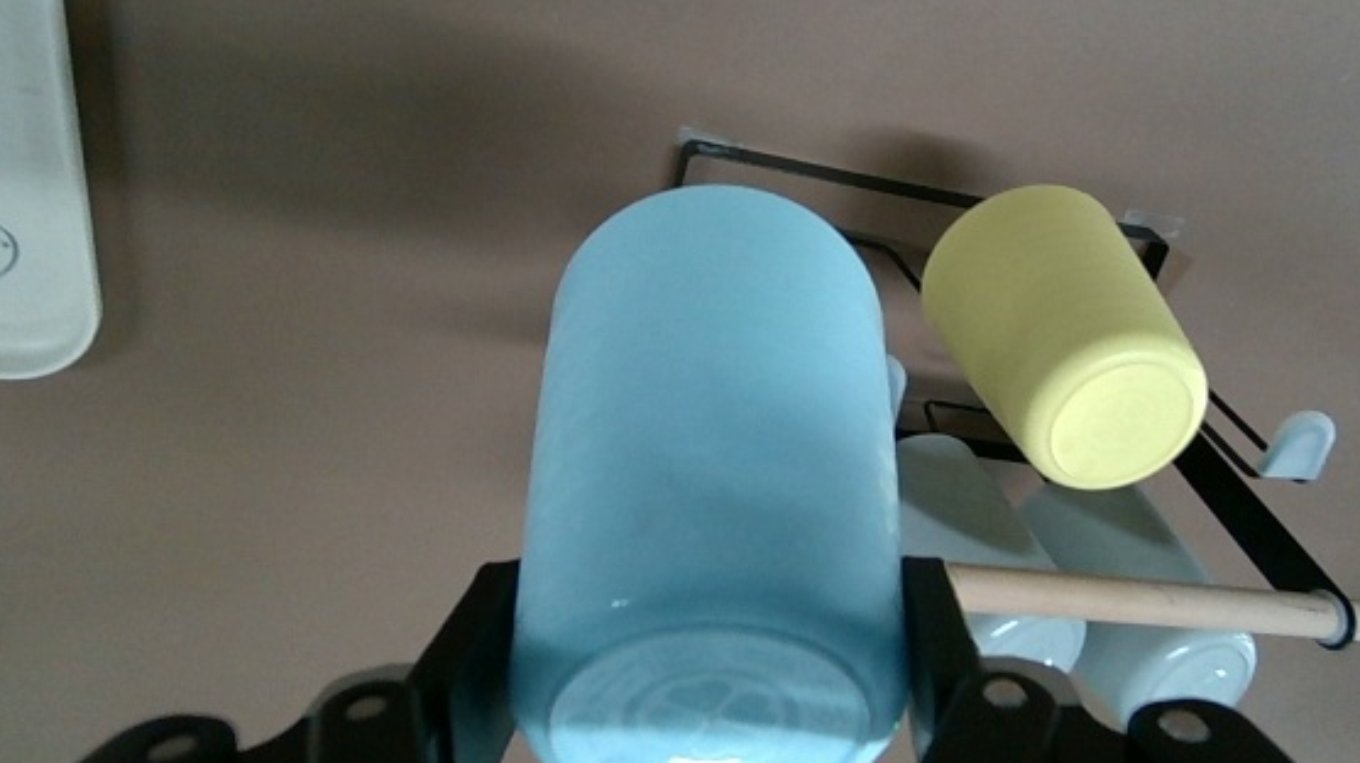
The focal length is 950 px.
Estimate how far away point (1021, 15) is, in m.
0.388
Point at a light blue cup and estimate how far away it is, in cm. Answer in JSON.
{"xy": [710, 634], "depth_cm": 11.7}
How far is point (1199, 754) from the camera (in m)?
0.098
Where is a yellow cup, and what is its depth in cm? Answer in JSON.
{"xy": [1053, 319], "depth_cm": 27.5}
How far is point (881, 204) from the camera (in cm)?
41.3
